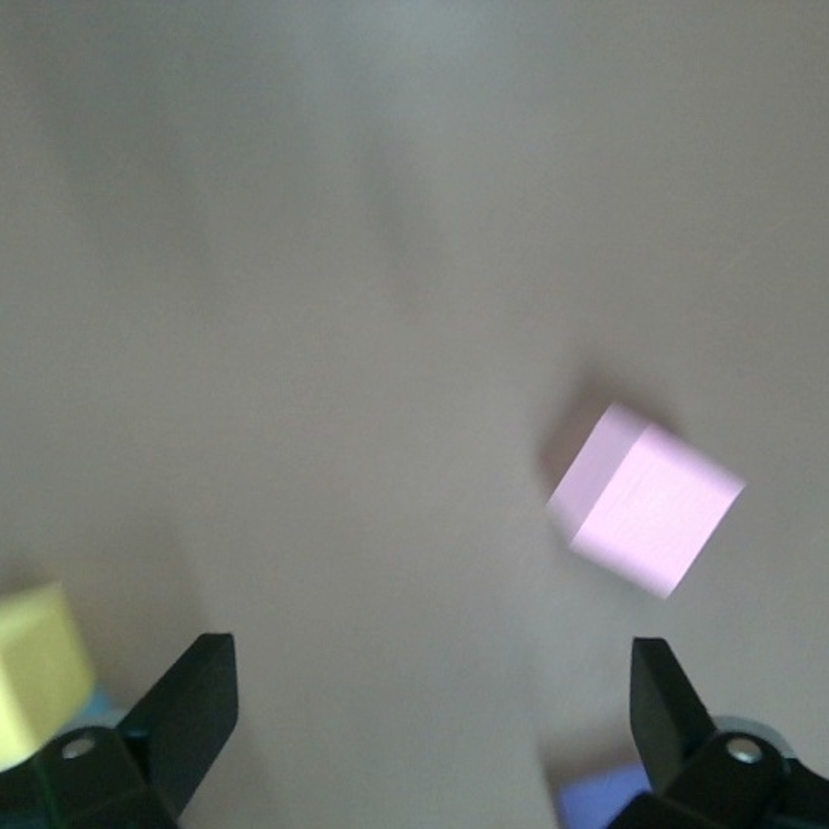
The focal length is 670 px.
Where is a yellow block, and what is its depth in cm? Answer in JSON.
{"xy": [4, 669], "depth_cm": 31.8}
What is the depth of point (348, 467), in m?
0.37
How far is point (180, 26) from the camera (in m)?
0.32
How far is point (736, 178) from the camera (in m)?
0.36
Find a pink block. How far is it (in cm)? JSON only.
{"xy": [639, 501], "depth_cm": 31.7}
